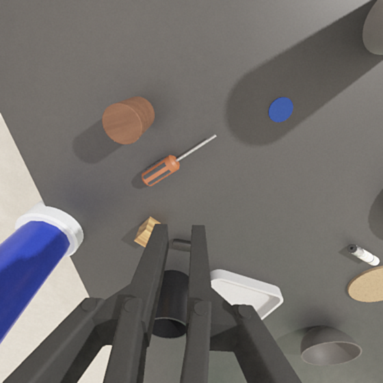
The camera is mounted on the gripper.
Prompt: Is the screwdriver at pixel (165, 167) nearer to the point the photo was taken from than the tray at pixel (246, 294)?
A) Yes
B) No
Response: A

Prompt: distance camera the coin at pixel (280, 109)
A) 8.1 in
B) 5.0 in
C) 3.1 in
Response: A

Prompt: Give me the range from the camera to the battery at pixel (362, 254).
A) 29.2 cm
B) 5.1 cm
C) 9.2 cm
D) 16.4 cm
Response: A

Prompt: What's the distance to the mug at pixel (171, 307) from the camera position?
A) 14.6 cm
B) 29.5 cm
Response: B

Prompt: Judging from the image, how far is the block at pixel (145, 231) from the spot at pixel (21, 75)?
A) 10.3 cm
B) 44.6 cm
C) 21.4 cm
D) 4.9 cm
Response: C

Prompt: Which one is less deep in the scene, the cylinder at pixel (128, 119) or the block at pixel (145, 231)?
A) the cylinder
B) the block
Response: A

